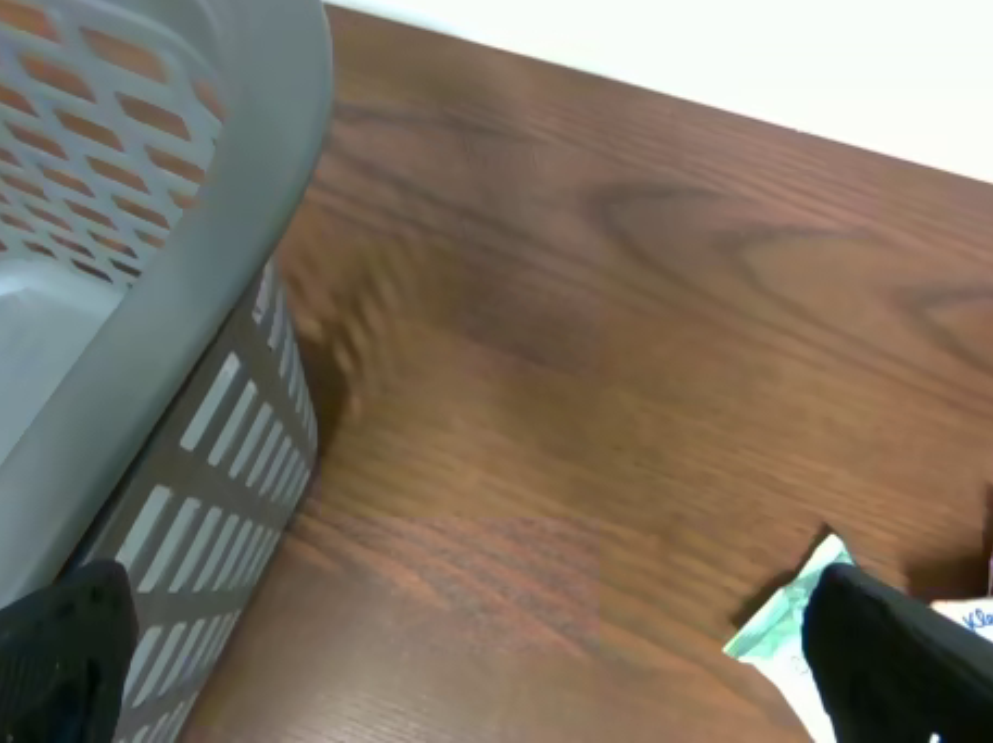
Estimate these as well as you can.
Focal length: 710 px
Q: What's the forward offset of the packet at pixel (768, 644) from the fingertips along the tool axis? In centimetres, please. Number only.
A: 17.1
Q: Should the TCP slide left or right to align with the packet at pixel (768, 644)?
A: right
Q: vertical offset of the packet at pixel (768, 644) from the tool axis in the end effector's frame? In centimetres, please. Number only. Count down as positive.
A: 20.2
